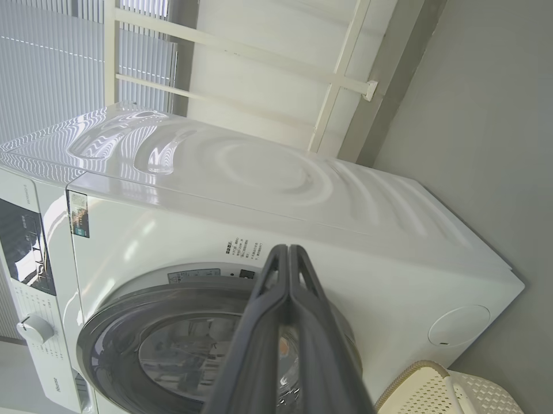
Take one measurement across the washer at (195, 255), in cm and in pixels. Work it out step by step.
Actual span ≈ 77.4 cm
Edge pixels: (6, 269), (475, 235)
Span in pixels = √((475 - 6)² + (269 - 235)²) = 470 px
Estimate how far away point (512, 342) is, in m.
0.431
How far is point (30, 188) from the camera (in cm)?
33.1
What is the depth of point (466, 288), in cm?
39.8
